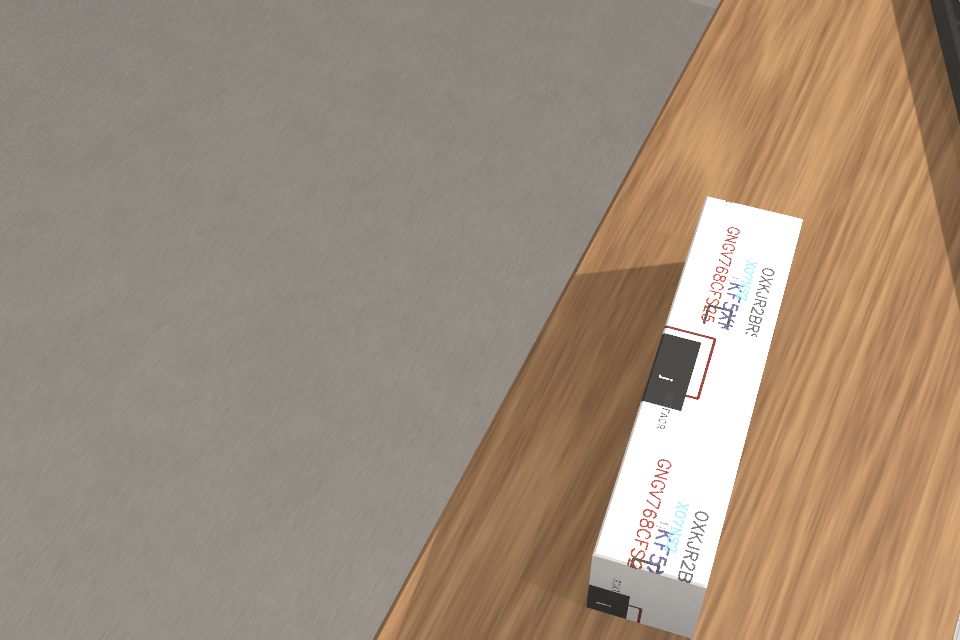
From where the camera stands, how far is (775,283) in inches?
22.53

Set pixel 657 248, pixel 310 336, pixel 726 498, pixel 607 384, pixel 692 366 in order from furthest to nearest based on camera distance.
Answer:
1. pixel 310 336
2. pixel 657 248
3. pixel 607 384
4. pixel 692 366
5. pixel 726 498

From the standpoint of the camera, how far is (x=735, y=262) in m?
0.58

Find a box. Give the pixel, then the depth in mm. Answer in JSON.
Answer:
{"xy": [693, 420], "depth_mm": 535}

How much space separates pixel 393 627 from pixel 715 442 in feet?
0.45

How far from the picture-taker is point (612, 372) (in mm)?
600

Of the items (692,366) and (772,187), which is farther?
(772,187)

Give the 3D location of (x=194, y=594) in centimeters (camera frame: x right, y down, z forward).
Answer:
(-30.7, 29.5, 155.7)

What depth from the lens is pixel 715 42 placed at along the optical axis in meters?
0.72

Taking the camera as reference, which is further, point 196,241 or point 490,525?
point 196,241

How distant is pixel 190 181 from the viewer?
190.8 centimetres

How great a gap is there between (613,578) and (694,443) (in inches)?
2.29

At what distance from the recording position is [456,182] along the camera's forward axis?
1.90m

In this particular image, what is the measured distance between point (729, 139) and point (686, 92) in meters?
0.04

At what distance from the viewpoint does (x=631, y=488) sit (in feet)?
1.70

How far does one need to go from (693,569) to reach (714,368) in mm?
85

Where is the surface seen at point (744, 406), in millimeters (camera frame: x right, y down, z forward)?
(98, 32, 538)

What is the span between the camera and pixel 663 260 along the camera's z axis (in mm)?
635
